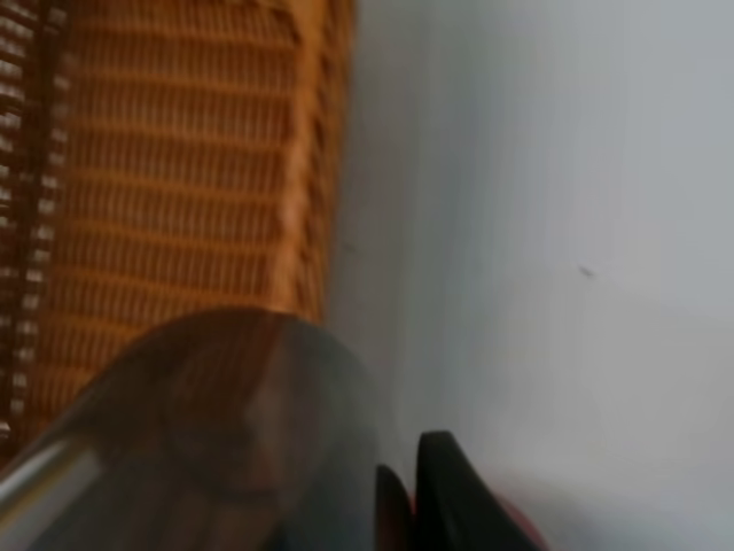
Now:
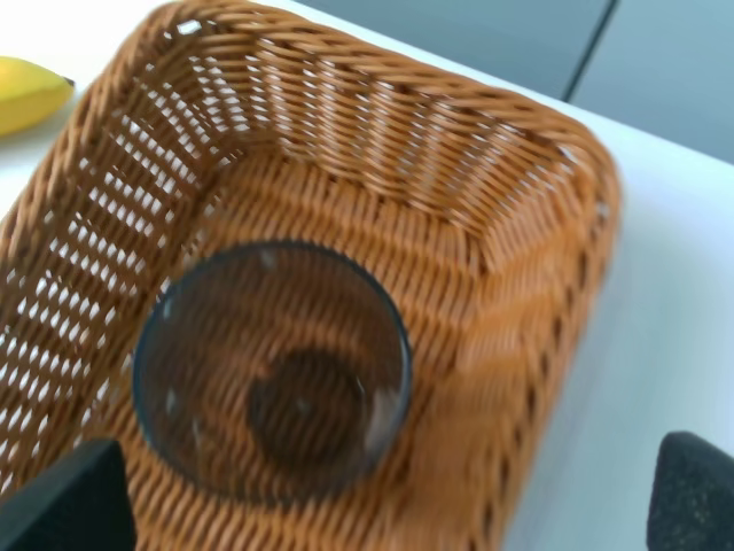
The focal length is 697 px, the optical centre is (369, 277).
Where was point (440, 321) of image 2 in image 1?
[276, 98]
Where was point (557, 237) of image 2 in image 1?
out of view
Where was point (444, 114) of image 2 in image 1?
out of view
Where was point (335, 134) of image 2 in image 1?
out of view
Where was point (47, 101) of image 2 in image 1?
out of view
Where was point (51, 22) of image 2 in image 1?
out of view
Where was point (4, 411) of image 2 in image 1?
out of view
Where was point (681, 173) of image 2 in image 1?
out of view
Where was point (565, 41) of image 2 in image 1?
out of view
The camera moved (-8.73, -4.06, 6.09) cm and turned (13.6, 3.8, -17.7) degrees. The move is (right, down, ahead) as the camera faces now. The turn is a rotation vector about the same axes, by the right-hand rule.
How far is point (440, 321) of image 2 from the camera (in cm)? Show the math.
Match in image 1: (276, 98)
Lens distortion: small
Corrected for the turn = (276, 98) rotated by (-13.6, -3.8, 17.7) degrees = (266, 238)
Disparity in x = 266 - 440 = -174 px
Pixels from centre = 266 - 369 = -103 px
Depth = (focal length × move right - pixels from centre × move ahead) / disparity = (697 × (-8.73) - (-103) × 6.09) / (-174) = (-6084.81 - (-627.27)) / (-174) = -5457.54 / (-174) = 31.4 cm
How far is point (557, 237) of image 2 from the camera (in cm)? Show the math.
Match in image 1: out of view, so can't triangulate
Depth ≈ 26.6 cm
